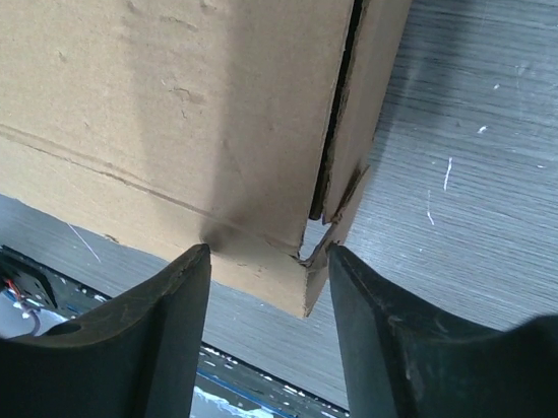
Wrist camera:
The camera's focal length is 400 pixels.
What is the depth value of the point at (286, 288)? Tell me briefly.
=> Looks like 0.146 m.
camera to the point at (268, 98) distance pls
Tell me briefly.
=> Roughly 0.107 m from the viewpoint.
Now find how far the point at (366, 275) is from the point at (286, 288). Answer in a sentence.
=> They're about 0.045 m apart.
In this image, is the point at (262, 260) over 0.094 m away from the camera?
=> Yep.
